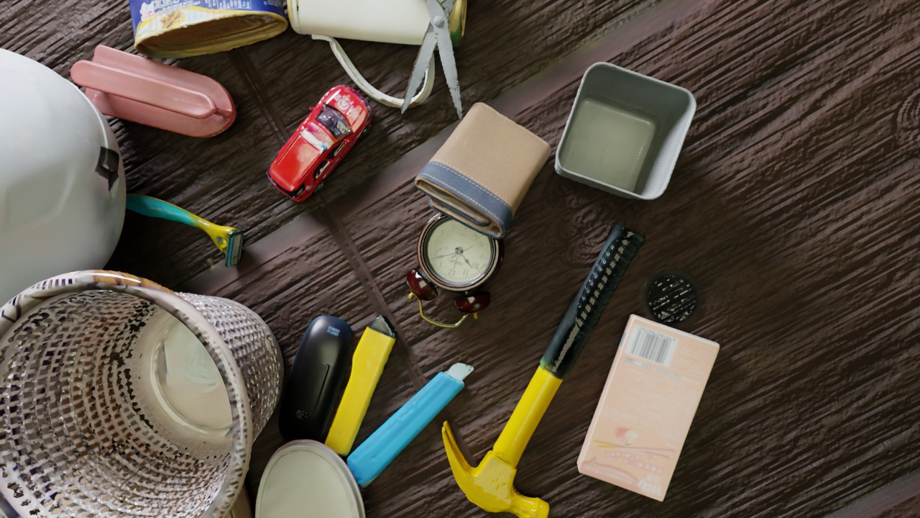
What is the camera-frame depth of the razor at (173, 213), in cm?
64.7
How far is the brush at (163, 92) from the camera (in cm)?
62.0
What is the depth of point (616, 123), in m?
0.521
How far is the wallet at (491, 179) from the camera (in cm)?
58.9
